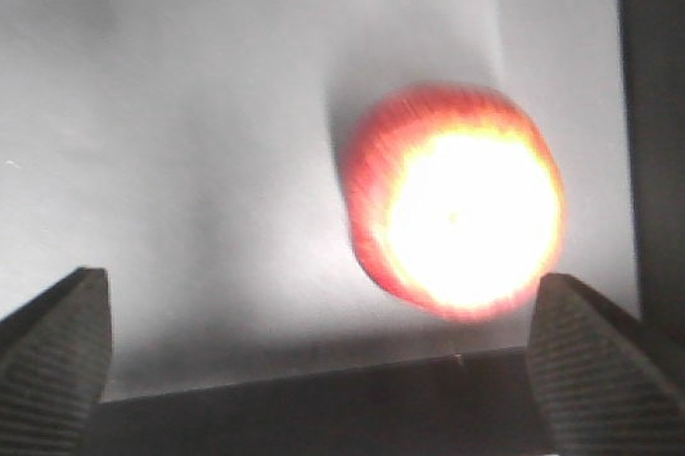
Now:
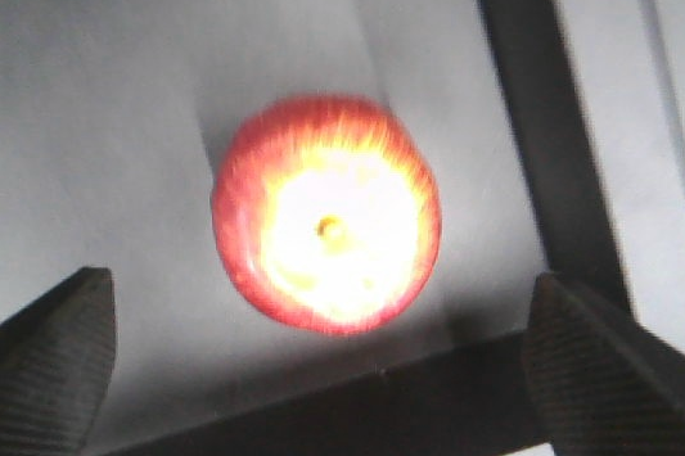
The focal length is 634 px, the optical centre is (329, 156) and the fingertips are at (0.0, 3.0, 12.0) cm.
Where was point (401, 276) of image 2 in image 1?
[523, 273]
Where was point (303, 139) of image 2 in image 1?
[449, 123]
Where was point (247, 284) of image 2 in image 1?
[371, 254]
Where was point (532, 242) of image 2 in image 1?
[627, 254]
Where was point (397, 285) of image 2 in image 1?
[517, 281]
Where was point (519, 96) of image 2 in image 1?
[645, 108]
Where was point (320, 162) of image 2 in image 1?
[463, 148]
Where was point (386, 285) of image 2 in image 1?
[505, 279]
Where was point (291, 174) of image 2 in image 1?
[431, 156]
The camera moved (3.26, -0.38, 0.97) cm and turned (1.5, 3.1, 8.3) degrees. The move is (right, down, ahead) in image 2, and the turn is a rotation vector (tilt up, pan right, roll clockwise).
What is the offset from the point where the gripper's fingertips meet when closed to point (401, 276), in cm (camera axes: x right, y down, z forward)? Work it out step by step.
In image 1: (523, 273)
Lens distortion: small
With the camera's turn undone = (523, 273) rotated by (-1.5, -3.1, -8.3) degrees = (503, 262)
Shift in x = 503 − 401 = 102 px
Pixels from centre = 503 − 329 = 174 px
Depth = (focal length × move right − pixels from centre × move ahead) ÷ shift = (634 × 3.26 − 174 × 0.97) ÷ 102 = (2066.84 − 168.78) ÷ 102 = 1898.06 ÷ 102 = 18.6 cm
Right of the camera = (x − centre x) × depth ÷ focal length = (401 − 329) × 18.6 ÷ 634 = 2.1 cm
Down from the camera = (y − centre y) × depth ÷ focal length = (276 − 156) × 18.6 ÷ 634 = 3.5 cm
Offset = (right, down, depth) − fingertips = (2.1, 3.5, 18.6) − (0.0, 3.0, 12.0) = (2.1, 0.5, 6.6) cm
Between the fingers? no
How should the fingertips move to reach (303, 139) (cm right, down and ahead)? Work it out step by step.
In image 1: (449, 123)
Lens distortion: small
With the camera's turn undone = (449, 123) rotated by (-1.5, -3.1, -8.3) degrees = (409, 125)
Shift in x = 409 − 303 = 106 px
Pixels from centre = 409 − 329 = 80 px
Depth = (focal length × move right − pixels from centre × move ahead) ÷ shift = (634 × 3.26 − 80 × 0.97) ÷ 106 = (2066.84 − 77.6) ÷ 106 = 1989.24 ÷ 106 = 18.8 cm
Right of the camera = (x − centre x) × depth ÷ focal length = (303 − 329) × 18.8 ÷ 634 = -0.8 cm
Down from the camera = (y − centre y) × depth ÷ focal length = (139 − 156) × 18.8 ÷ 634 = -0.5 cm
Offset = (right, down, depth) − fingertips = (-0.8, -0.5, 18.8) − (0.0, 3.0, 12.0) = (-0.8, -3.5, 6.8) cm
Between the fingers? no
